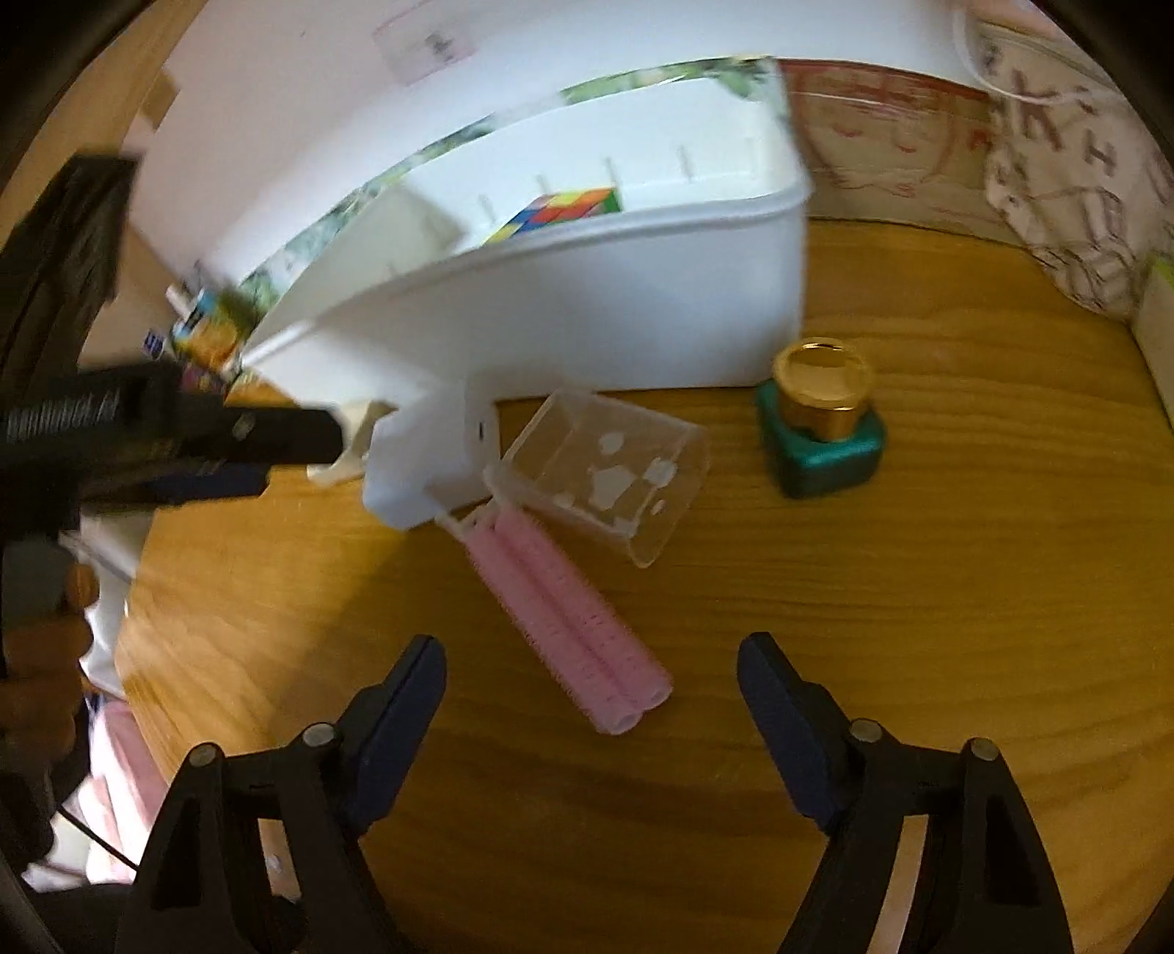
[request] Could you estimate how far the pink hair roller clip is from the camera, in cm?
[reply] 13
[request] Could a parallel gripper set to 4 centimetres close around the pink hair roller clip?
[reply] yes
